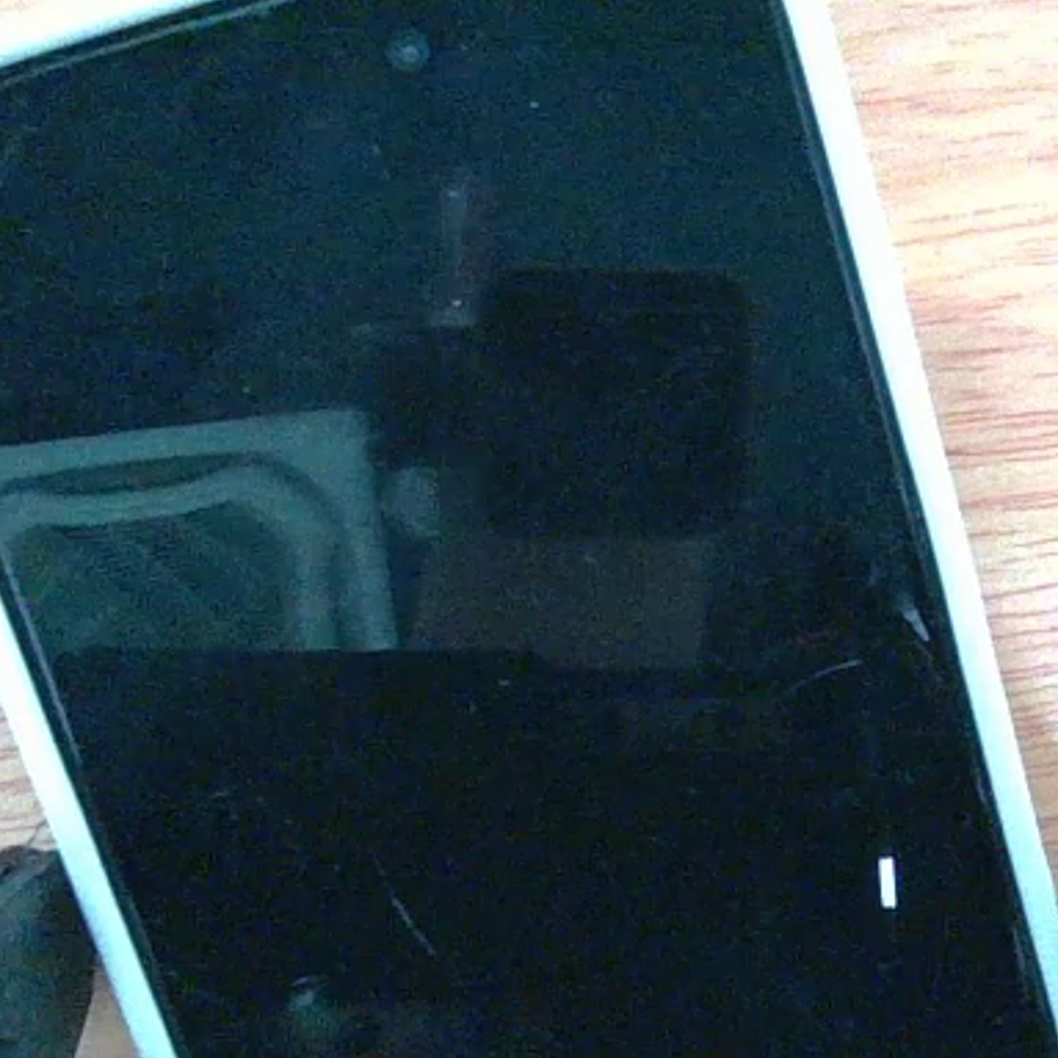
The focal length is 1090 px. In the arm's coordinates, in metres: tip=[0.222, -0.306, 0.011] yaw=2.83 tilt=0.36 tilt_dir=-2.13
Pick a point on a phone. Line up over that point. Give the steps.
Phone: pixel (388, 321)
Where the gripper would land: (592, 919)
Gap right in the picture ≈ -0.016 m
Gap up in the picture ≈ 0.050 m
Picture right, in the arm's axes = (cos(yaw), sin(yaw)) = (cos(2.83), sin(2.83)) = (-0.952, 0.307)
Picture up, in the arm's axes = (-sin(yaw), cos(yaw)) = (-0.307, -0.952)
Move = gap right × picture right + gap up × picture up = -0.016 × (-0.952, 0.307) + 0.050 × (-0.307, -0.952) = (0.000, -0.053) m
New position = tip + move = (0.222, -0.306) + (0.000, -0.053) = (0.222, -0.359) m
Length of the move = √(0.000² + (-0.053)²) = 0.053 m
Already lined up (within 0.02 m)? 0.053 ≥ 0.02, so no
